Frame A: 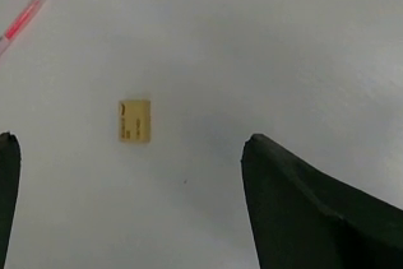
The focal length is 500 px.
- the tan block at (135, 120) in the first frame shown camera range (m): 0.381
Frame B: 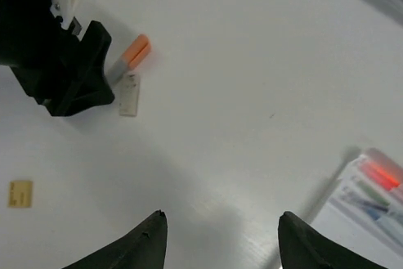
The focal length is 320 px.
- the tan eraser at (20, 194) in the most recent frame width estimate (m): 0.028
